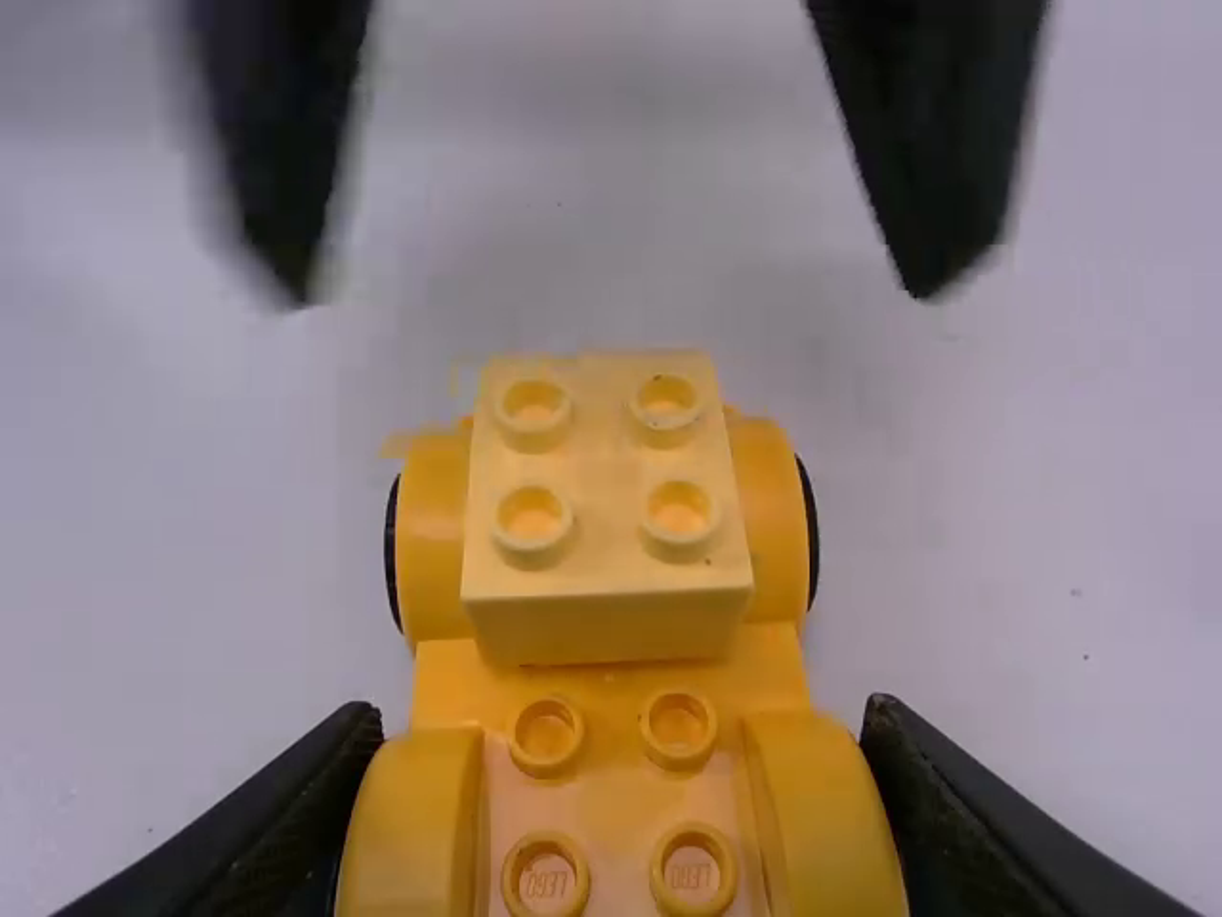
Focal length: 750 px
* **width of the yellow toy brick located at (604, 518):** 33mm
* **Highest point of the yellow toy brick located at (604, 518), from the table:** 45mm
